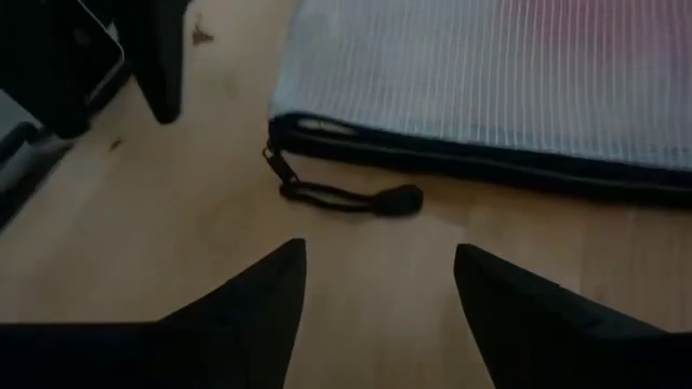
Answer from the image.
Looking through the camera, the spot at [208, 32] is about 0.216 m away.
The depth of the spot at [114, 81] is 0.196 m.
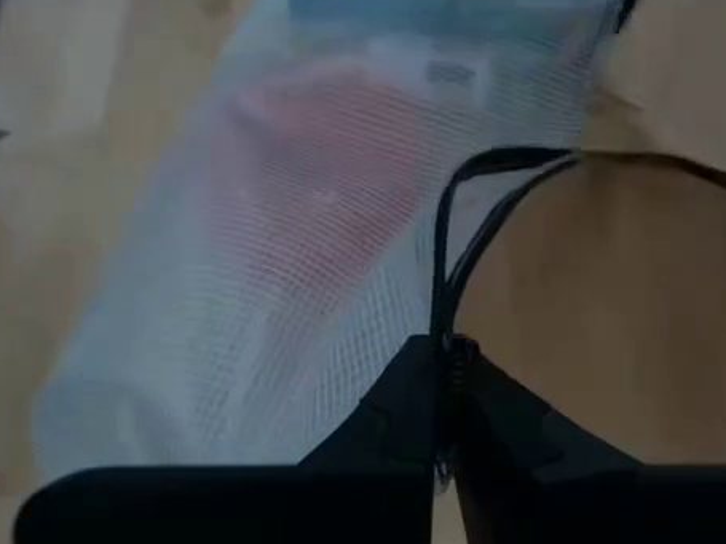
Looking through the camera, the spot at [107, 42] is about 0.385 m away.
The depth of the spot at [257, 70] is 0.322 m.
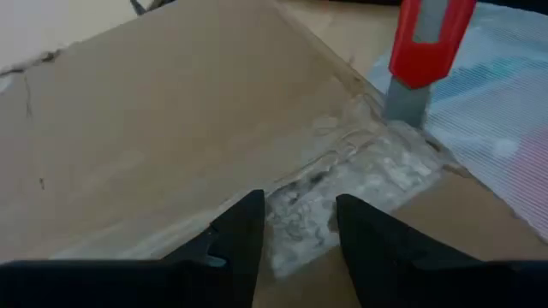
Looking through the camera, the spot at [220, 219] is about 0.079 m away.
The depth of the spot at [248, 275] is 0.079 m.
